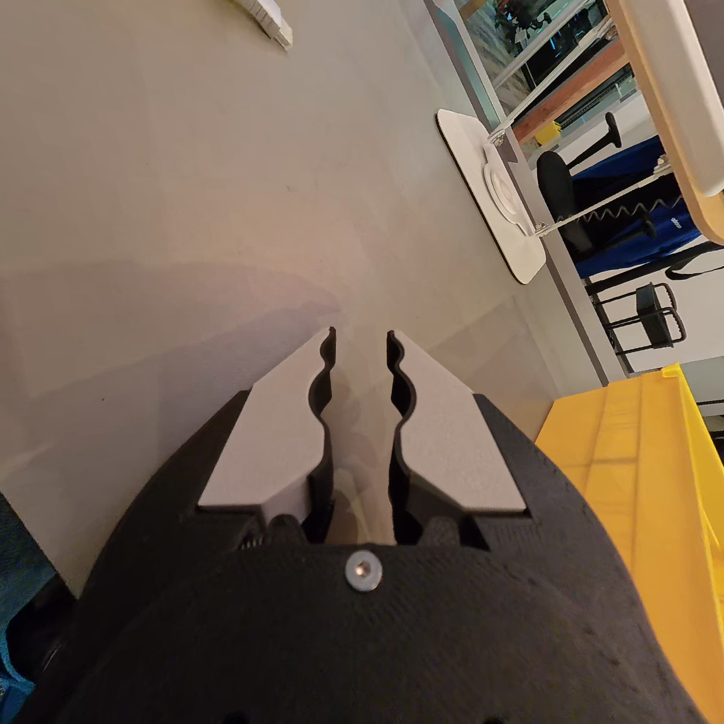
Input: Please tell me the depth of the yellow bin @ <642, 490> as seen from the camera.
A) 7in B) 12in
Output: A)
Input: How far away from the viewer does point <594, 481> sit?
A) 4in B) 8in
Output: B)
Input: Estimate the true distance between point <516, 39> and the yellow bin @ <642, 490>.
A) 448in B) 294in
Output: B)
